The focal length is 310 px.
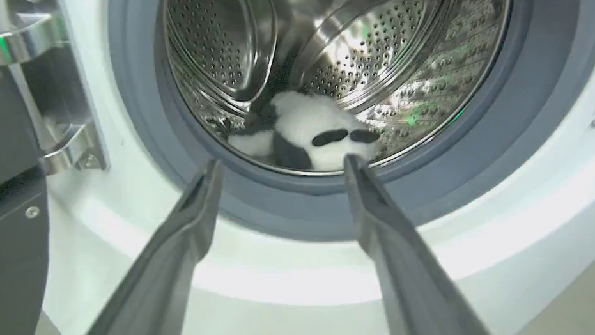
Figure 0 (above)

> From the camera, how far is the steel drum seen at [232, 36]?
535 millimetres.
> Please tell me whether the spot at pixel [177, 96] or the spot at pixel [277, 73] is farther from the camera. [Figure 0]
The spot at pixel [277, 73].
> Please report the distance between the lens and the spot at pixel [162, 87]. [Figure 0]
208 millimetres.
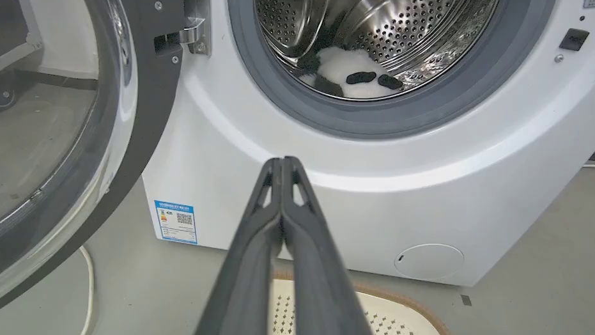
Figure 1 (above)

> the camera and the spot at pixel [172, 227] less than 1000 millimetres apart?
Yes.
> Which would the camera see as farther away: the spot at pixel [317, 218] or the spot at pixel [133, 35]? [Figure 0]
The spot at pixel [317, 218].
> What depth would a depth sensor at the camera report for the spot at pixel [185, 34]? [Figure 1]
316 millimetres.
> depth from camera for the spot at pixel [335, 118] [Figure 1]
420 millimetres.
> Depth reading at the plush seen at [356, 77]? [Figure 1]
528 millimetres.
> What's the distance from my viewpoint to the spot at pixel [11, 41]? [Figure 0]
145 millimetres.
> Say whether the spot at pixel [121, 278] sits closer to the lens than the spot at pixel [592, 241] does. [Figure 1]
Yes.
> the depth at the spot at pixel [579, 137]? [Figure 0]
268 millimetres.
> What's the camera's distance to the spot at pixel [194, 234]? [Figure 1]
573 millimetres.
